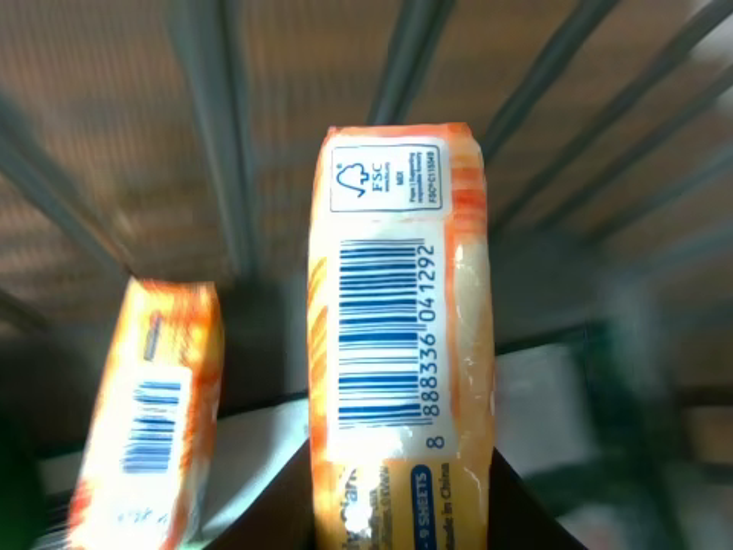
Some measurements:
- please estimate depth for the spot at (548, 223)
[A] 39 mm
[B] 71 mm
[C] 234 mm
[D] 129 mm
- C
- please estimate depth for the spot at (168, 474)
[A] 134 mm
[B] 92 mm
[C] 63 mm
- A
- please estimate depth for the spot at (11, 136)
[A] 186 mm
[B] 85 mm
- B
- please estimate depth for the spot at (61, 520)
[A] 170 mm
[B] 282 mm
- A
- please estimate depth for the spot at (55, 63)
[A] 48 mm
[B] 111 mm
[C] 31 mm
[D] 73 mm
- D
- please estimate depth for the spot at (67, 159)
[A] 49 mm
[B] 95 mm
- B
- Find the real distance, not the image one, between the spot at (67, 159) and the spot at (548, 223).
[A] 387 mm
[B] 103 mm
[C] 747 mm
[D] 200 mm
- D
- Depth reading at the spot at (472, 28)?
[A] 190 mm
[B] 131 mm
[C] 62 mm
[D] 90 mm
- D
